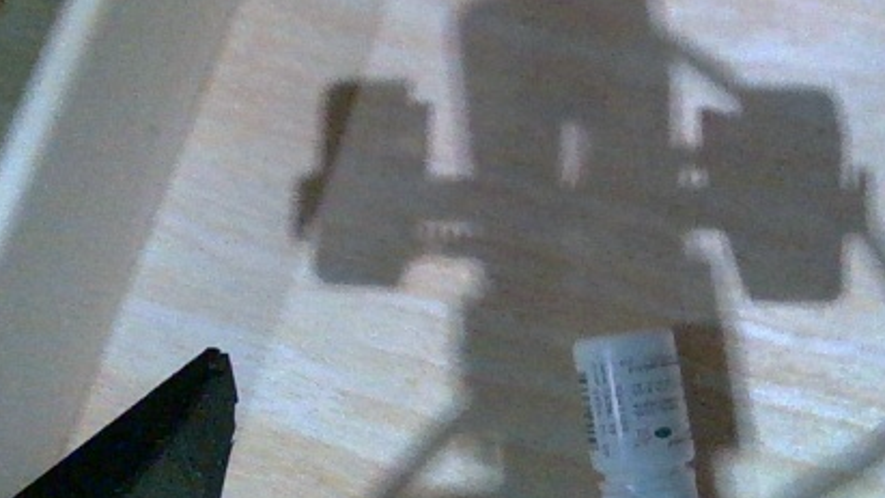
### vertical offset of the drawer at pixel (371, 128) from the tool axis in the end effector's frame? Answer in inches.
down 2.3

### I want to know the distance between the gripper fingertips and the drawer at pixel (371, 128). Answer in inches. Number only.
8.0

